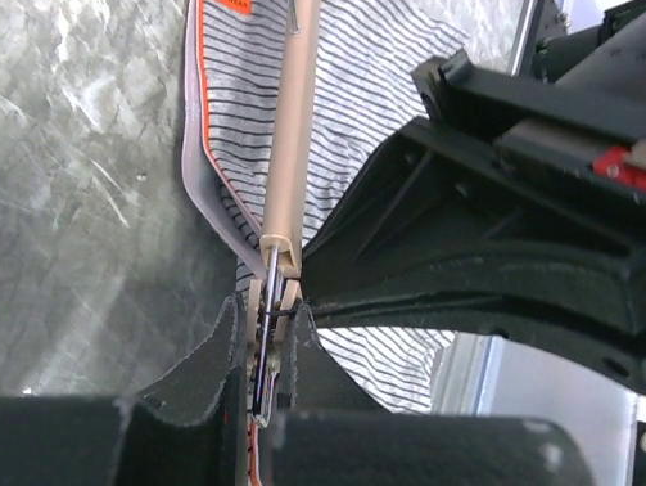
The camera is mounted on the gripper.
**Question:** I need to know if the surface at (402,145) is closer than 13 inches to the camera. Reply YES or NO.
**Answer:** YES

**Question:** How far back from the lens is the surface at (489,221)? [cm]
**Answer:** About 14.9 centimetres

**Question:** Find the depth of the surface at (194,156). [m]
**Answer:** About 0.235 metres

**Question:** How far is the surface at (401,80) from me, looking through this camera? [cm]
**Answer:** About 35.9 centimetres

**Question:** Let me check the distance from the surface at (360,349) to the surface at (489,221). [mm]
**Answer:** About 179 millimetres

